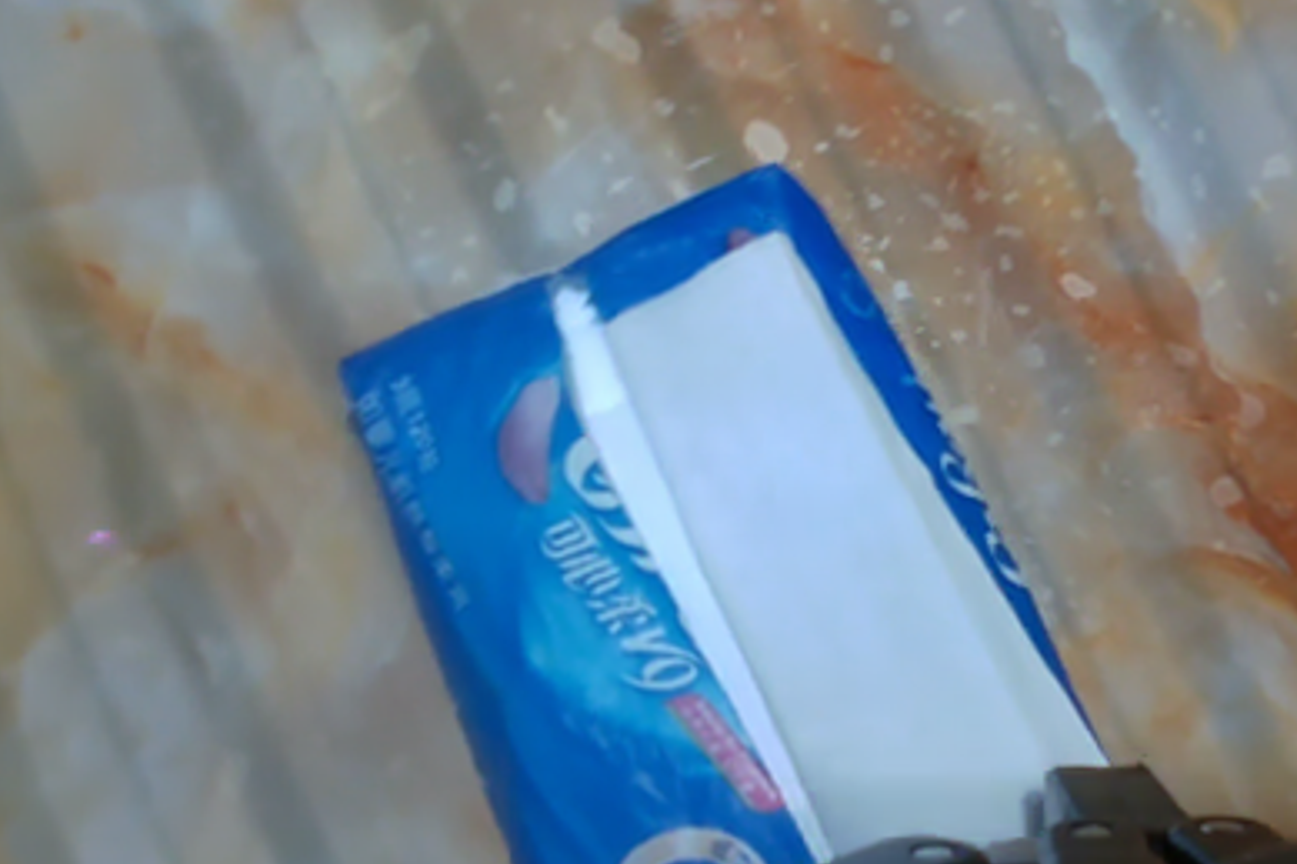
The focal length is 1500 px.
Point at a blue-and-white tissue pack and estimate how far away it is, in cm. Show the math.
Pixel: (758, 682)
Edge pixels: (454, 689), (965, 468)
Span in the image = sqrt((965 - 454)^2 + (689 - 468)^2) = 557 px
Physical span ≈ 9.7 cm
Depth = focal length * physical span / span in the image = 1500 * 9.7 / 557 = 26.1 cm
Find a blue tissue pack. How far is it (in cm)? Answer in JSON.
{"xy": [648, 818], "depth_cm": 24.7}
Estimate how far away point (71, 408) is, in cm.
31.0
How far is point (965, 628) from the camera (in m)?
0.255
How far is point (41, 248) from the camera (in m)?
0.314
